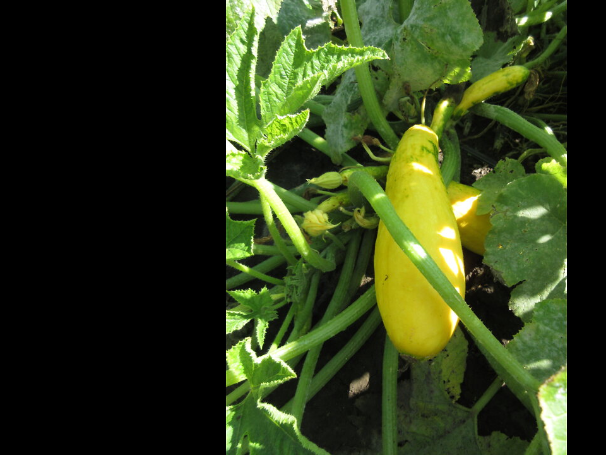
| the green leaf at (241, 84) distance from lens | 50 cm. |
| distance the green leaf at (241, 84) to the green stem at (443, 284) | 23 cm. |
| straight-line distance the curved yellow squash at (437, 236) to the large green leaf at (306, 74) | 21 cm. |
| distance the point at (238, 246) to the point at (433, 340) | 20 cm. |
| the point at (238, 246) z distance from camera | 58 cm. |
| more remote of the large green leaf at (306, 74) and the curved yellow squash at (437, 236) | The curved yellow squash. |
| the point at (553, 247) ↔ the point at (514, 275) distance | 5 cm. |
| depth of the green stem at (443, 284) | 53 cm. |
